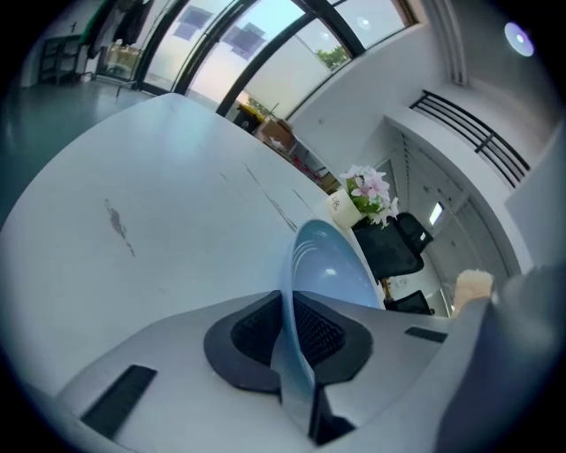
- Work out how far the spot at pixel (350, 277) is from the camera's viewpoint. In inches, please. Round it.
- approx. 7 inches
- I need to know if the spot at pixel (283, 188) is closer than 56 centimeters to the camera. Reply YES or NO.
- YES
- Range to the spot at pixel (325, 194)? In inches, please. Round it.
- approx. 21 inches
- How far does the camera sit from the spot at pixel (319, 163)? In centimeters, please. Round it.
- approx. 222 centimeters
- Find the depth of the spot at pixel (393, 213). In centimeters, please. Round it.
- approx. 34 centimeters
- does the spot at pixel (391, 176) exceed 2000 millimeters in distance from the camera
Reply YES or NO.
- YES
